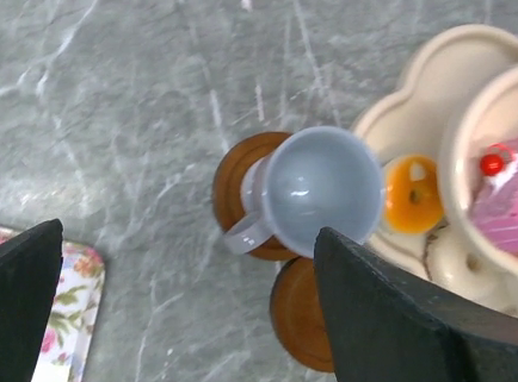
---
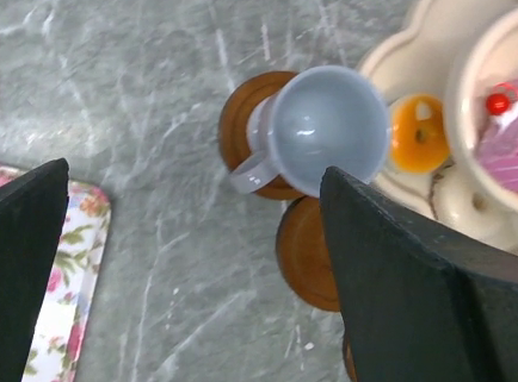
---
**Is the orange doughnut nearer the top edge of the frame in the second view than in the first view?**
Yes

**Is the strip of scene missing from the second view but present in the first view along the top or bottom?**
Top

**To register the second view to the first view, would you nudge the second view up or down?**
Down

